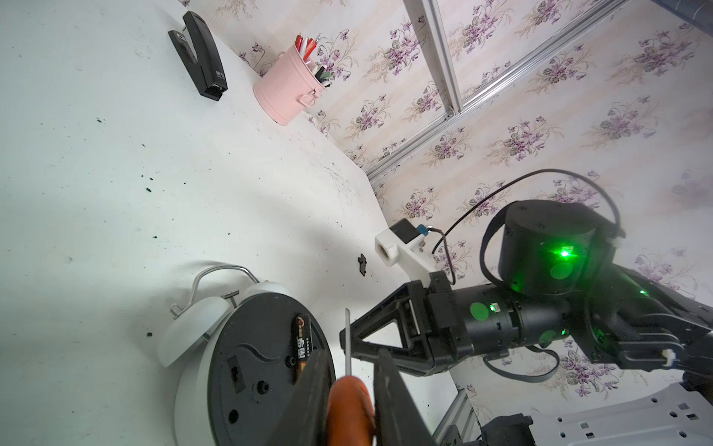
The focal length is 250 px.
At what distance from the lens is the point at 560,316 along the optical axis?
0.20 metres

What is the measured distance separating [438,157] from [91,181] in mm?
921

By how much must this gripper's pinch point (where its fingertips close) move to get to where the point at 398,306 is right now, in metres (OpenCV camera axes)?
(0.044, 0.026, 0.142)

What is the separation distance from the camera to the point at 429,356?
203 mm

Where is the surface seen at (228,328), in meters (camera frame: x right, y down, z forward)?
(-0.081, 0.067, 0.164)

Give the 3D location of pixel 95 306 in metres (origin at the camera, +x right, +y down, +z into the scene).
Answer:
(-0.162, 0.051, 0.158)

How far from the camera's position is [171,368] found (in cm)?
17.4

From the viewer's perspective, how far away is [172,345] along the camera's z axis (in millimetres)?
156

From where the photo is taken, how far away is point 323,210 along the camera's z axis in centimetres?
49.8

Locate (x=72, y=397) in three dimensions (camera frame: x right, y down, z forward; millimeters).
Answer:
(-149, 89, 133)

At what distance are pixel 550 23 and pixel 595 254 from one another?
92.2 cm

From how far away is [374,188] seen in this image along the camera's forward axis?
1.03 m

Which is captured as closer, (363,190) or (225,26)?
(225,26)

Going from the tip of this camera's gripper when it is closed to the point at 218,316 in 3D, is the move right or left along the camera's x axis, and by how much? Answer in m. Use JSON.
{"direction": "left", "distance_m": 0.090}

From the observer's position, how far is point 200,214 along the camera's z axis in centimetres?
25.5

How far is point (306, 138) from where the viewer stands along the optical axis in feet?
2.01

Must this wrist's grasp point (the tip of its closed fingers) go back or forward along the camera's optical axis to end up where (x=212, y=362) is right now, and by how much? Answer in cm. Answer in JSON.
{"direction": "forward", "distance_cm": 5.3}

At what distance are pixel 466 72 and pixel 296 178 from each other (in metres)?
0.68

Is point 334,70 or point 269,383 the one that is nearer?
point 269,383

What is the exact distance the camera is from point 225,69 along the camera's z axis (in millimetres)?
442

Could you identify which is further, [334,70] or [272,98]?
[334,70]

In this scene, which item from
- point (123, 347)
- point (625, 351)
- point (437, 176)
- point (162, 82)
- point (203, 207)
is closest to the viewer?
point (123, 347)

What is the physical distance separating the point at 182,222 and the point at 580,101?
1033 millimetres

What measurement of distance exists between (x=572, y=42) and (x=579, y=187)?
0.46 m

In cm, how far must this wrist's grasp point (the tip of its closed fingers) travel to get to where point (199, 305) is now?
12.5

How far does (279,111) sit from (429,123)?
2.057ft

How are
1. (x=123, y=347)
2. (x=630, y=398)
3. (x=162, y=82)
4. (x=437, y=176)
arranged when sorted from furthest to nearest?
(x=437, y=176)
(x=630, y=398)
(x=162, y=82)
(x=123, y=347)
